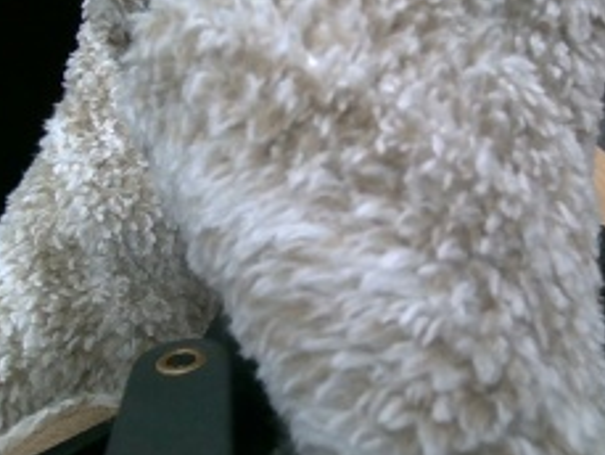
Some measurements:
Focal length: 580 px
Prompt: Give me the depth of the cloth at (363, 218).
Response: Approx. 2.7 inches

Prompt: Checking: how far is the spot at pixel (447, 263) from my camera right now?
Response: Approx. 2.5 inches

Prompt: Depth of the spot at pixel (365, 310) from the viewer?
Response: Approx. 2.5 inches

Prompt: Estimate depth: the spot at pixel (128, 427).
Response: Approx. 2.5 inches

Prompt: Give the depth of the spot at pixel (569, 339) relative to the camera.
Response: Approx. 2.4 inches

Prompt: Can you tell how far the spot at pixel (394, 194) is from the camera?
Response: Approx. 2.6 inches

Prompt: Depth to the spot at pixel (529, 273), please.
Response: Approx. 2.5 inches

